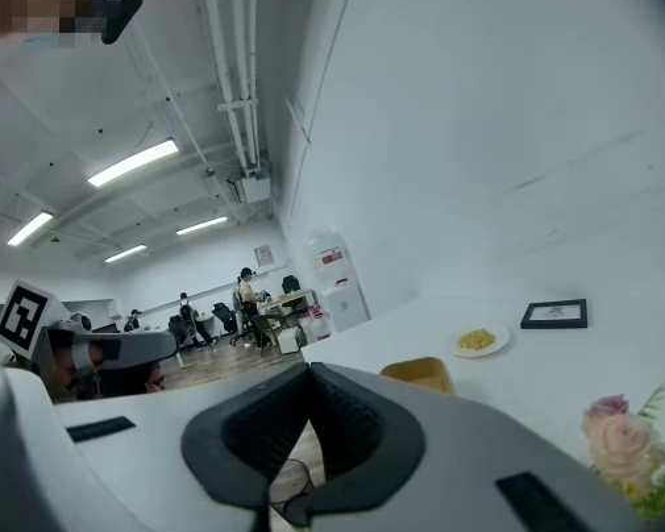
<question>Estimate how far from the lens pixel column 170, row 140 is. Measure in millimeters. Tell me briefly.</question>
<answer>Pixel column 170, row 140 sits 1514 mm from the camera.</answer>
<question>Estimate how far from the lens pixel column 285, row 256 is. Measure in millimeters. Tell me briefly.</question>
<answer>Pixel column 285, row 256 sits 5255 mm from the camera.</answer>
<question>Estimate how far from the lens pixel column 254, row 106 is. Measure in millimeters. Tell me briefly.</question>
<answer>Pixel column 254, row 106 sits 1568 mm from the camera.</answer>
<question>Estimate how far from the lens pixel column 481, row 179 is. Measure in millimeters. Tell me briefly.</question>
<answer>Pixel column 481, row 179 sits 497 mm from the camera.</answer>
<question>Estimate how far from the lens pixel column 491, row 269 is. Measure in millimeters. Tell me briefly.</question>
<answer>Pixel column 491, row 269 sits 556 mm from the camera.</answer>
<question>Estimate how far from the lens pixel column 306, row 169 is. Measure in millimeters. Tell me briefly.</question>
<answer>Pixel column 306, row 169 sits 1916 mm from the camera.</answer>
